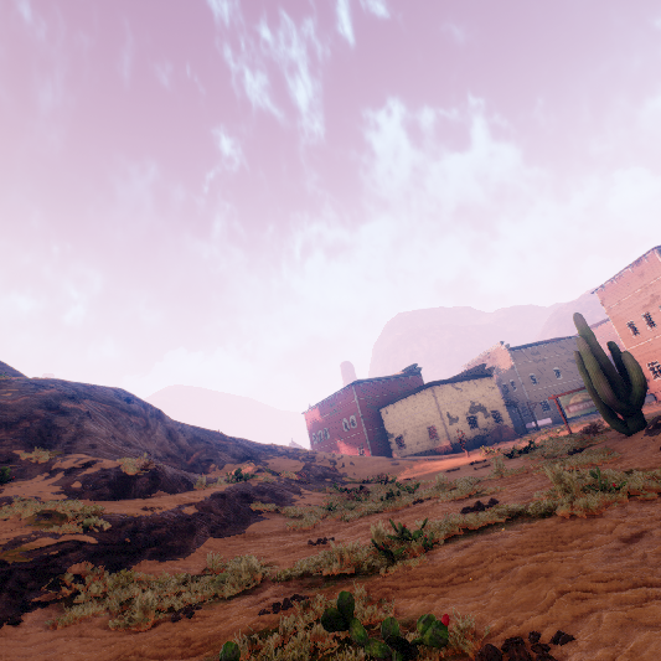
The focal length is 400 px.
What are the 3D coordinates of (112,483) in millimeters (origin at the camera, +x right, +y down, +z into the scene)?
(-7047, 4927, 12826)

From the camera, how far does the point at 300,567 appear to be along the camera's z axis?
6.22 meters

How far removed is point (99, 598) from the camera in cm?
647

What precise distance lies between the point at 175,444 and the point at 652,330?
1516 inches

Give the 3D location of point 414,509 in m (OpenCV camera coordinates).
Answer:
(2.05, 4.37, 9.84)

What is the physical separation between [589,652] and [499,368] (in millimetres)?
63896

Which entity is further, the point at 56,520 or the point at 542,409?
the point at 542,409

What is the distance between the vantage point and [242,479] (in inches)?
665

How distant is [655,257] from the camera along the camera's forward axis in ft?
103

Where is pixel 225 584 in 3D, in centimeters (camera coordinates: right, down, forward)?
(-161, 388, 613)

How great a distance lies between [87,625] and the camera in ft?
18.4

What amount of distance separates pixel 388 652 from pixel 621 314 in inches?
1677

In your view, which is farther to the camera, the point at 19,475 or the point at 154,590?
the point at 19,475

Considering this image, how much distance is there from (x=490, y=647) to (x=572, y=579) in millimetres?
1410

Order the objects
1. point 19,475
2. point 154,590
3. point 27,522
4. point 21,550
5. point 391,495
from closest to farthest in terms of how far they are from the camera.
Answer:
point 154,590 → point 21,550 → point 27,522 → point 391,495 → point 19,475

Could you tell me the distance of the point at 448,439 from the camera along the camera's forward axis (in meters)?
41.0

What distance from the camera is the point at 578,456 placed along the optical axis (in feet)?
34.3

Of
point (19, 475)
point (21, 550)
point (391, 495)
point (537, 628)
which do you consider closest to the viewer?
point (537, 628)

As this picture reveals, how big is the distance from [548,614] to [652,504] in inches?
130

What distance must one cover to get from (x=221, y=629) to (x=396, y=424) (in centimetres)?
4518

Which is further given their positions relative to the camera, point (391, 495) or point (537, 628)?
point (391, 495)

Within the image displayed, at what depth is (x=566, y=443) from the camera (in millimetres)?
16019

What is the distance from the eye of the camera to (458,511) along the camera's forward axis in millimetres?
7930
